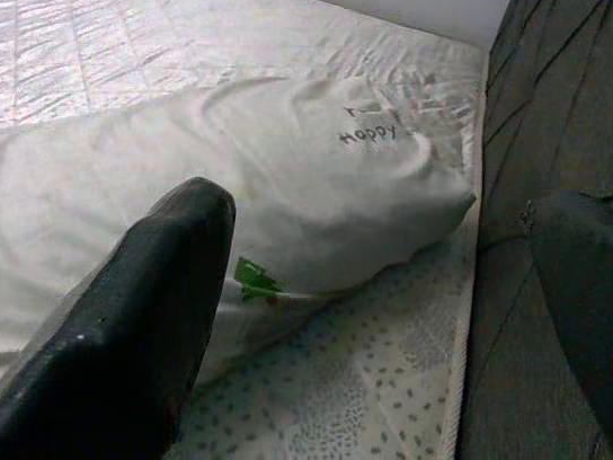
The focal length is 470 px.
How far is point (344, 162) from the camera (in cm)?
46.0
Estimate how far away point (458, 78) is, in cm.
103.0
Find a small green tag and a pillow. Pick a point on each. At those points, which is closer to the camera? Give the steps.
Small green tag: pixel (257, 284), depth ≈ 36.1 cm
Pillow: pixel (339, 189), depth ≈ 43.6 cm
Compare the depths: 36.1 < 43.6
Closer: small green tag
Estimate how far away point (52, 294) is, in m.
0.290
